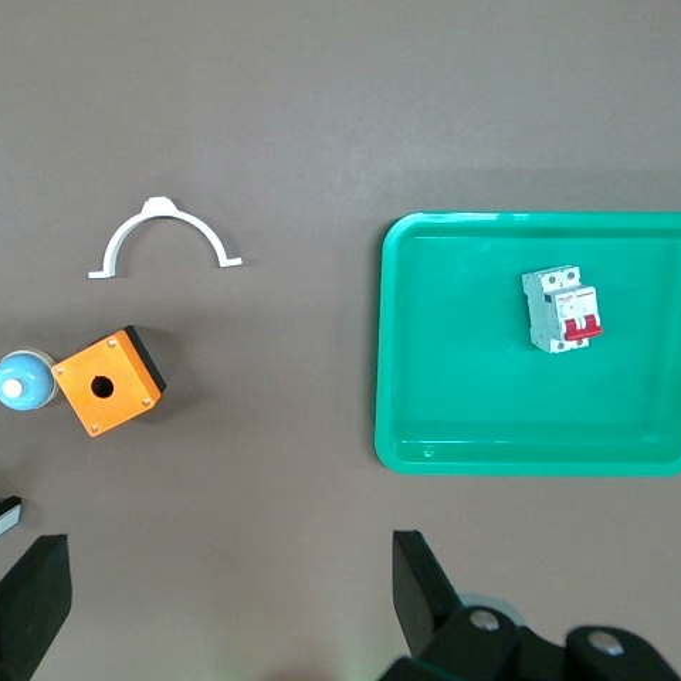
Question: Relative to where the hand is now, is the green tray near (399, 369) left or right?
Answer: Right.

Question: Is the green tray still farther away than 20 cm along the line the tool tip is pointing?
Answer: Yes.

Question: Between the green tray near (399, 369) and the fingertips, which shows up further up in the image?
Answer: The green tray near (399, 369).

